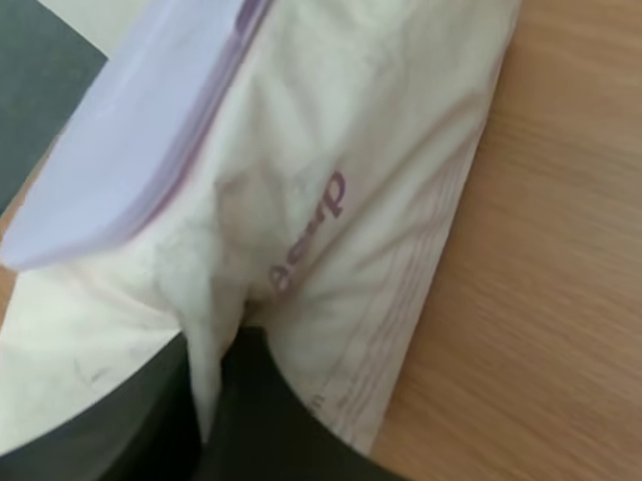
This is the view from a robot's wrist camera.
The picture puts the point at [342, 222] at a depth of 13.7 cm.
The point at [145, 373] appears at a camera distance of 10.1 cm.
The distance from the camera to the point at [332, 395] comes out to 13.8 cm.
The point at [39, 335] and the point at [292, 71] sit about 8.3 cm from each other.
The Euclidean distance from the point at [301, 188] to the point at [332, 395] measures 5.1 cm.
